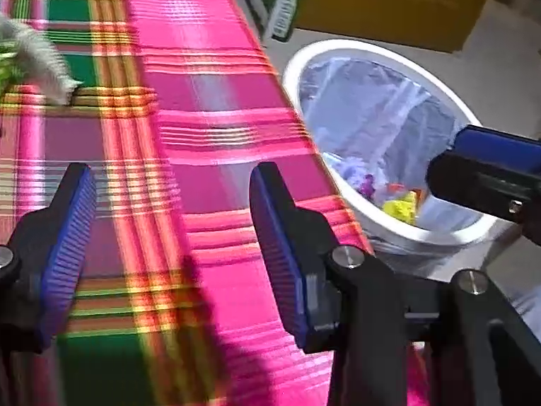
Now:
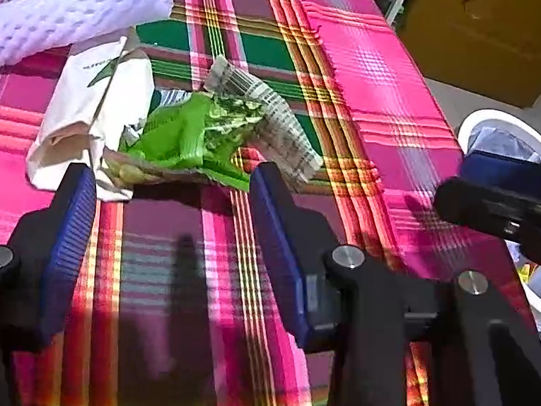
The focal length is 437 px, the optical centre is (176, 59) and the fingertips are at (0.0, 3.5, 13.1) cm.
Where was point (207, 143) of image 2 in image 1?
out of view
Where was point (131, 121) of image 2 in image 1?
out of view
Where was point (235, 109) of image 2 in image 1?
out of view
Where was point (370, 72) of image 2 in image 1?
[176, 15]
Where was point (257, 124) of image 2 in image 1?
[17, 60]
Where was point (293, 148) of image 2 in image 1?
[51, 77]
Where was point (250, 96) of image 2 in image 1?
[12, 39]
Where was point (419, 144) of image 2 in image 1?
[216, 71]
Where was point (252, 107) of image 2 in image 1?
[7, 46]
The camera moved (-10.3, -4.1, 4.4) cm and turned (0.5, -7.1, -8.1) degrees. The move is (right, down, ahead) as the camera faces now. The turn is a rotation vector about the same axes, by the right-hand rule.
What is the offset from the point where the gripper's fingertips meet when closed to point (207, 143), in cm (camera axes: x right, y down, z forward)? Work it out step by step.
In image 1: out of view, so can't triangulate
Estimated depth: about 17.9 cm
Right of the camera = (x - centre x) * depth / focal length = (207 - 176) * 17.9 / 437 = 1.3 cm
Down from the camera = (y - centre y) * depth / focal length = (143 - 59) * 17.9 / 437 = 3.4 cm
From the fingertips = (right, down, depth) - fingertips = (1.3, 3.4, 17.9) - (0.0, 3.5, 13.1) = (1.3, -0.1, 4.8) cm
If I closed now, would that point be between the fingertips? no
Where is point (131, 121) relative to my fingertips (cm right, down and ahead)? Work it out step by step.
In image 1: out of view, so can't triangulate
Estimated depth: about 21.4 cm
Right of the camera = (x - centre x) * depth / focal length = (131 - 176) * 21.4 / 437 = -2.2 cm
Down from the camera = (y - centre y) * depth / focal length = (121 - 59) * 21.4 / 437 = 3.0 cm
From the fingertips = (right, down, depth) - fingertips = (-2.2, 3.0, 21.4) - (0.0, 3.5, 13.1) = (-2.2, -0.5, 8.3) cm
If I closed now, would that point be between the fingertips? no
